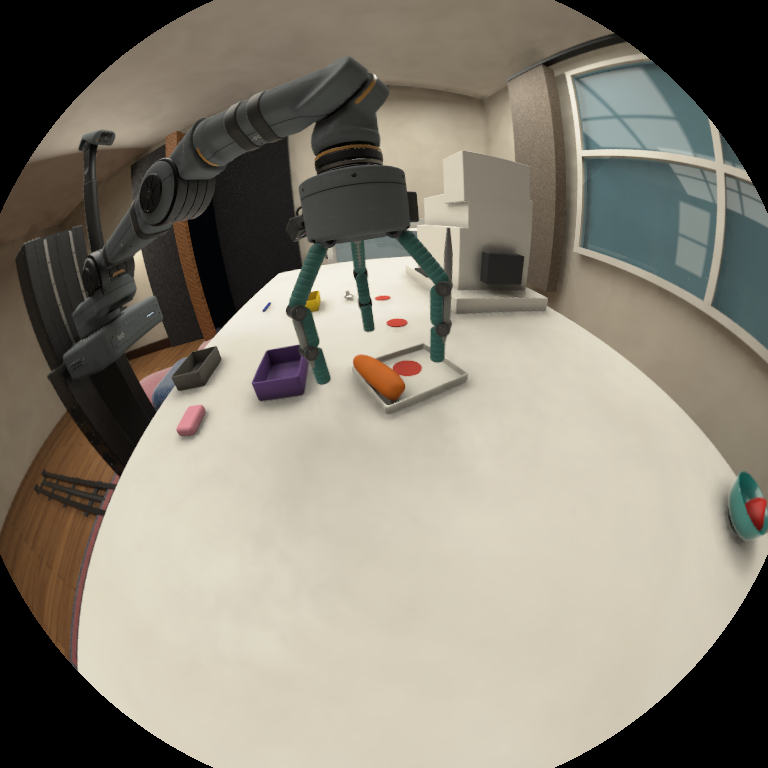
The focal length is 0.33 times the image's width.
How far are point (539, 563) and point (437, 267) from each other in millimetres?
258

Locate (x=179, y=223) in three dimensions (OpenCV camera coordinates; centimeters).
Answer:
(-166.2, -130.4, 127.9)

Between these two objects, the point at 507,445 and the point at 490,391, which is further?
the point at 490,391

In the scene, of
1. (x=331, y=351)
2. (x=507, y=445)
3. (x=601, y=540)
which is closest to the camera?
(x=601, y=540)

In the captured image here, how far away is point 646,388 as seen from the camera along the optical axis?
264mm

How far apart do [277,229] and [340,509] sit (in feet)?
8.942

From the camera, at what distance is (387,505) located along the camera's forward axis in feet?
0.612

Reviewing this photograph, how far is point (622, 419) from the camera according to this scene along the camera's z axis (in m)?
0.225

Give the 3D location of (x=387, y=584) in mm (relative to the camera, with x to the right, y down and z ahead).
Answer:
(2, 136, 134)

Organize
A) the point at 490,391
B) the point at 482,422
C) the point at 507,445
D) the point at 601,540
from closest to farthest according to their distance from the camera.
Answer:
the point at 601,540, the point at 507,445, the point at 482,422, the point at 490,391

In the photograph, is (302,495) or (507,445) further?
(507,445)

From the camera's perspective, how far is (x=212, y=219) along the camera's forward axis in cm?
176.6

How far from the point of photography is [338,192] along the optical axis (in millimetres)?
153

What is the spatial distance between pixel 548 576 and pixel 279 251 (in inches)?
112.09

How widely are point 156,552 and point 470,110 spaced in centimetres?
375.5

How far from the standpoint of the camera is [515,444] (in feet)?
0.734

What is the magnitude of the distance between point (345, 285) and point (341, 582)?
770mm

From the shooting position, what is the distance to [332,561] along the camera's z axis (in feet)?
0.488

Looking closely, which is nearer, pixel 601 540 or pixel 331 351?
pixel 601 540

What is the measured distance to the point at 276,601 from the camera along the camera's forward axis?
4.69 inches

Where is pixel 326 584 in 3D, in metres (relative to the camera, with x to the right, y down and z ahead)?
(-0.040, 0.139, 0.134)

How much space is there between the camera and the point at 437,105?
150.0 centimetres

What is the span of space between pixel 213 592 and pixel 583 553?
0.946 feet
